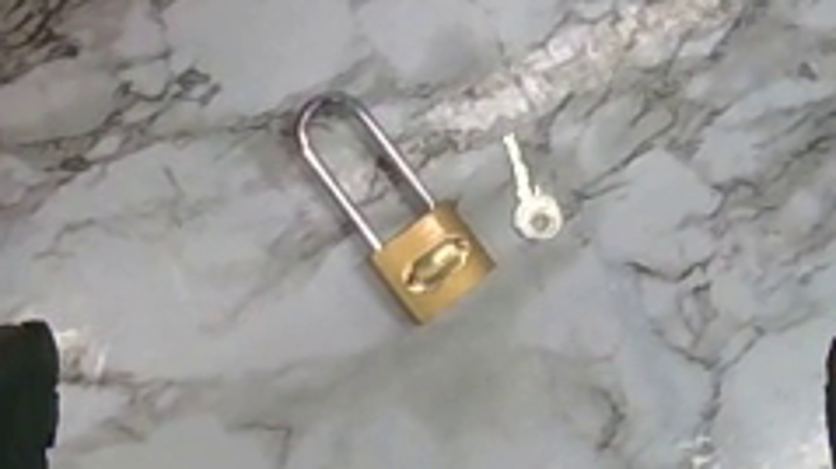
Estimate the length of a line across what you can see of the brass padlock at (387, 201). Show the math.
Real size ≈ 7.5 cm
Edges: (313, 99), (459, 300)
Apparent size = √((459 − 313)² + (300 − 99)²) = 248 px
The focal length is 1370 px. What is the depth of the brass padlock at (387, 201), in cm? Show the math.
Distance from the camera = focal length × real size ÷ apparent size = 1370 × 7.5 ÷ 248 = 41.4 cm
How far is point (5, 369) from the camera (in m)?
0.14
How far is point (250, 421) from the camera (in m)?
0.40
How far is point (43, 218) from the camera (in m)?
0.39
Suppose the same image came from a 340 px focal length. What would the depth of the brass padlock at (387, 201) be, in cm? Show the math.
Distance from the camera = focal length × real size ÷ apparent size = 340 × 7.5 ÷ 248 = 10.3 cm
